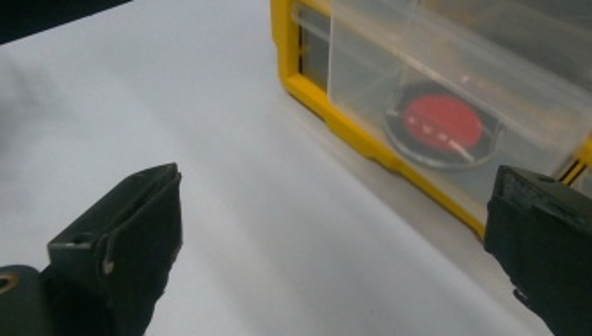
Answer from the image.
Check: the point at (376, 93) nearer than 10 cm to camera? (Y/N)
N.
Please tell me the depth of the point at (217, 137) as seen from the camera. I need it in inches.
Approximately 14.4 in.
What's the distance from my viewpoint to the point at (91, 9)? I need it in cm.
Approximately 54.8 cm.
